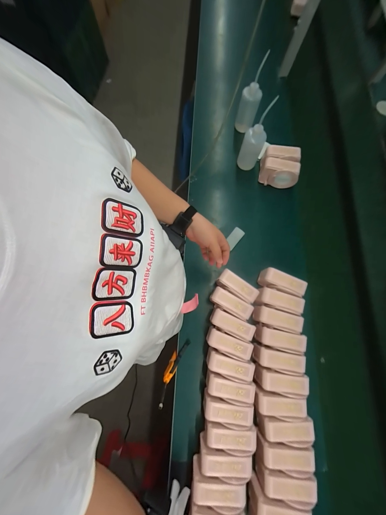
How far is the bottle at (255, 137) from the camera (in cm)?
69.8
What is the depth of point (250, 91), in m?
0.716
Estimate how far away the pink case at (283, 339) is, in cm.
57.2
